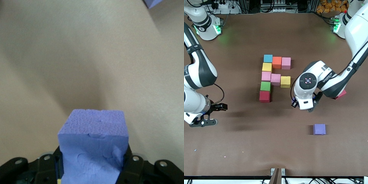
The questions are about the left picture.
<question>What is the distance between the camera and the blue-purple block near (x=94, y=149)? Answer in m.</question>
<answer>0.120 meters</answer>
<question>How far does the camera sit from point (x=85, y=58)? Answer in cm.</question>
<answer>23.1 centimeters</answer>
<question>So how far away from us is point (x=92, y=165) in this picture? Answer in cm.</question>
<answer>12.4 centimeters</answer>
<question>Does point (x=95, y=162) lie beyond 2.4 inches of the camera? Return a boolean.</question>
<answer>True</answer>
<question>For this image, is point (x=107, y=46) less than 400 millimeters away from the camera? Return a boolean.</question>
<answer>True</answer>
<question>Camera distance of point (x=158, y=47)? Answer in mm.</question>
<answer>211 millimeters</answer>
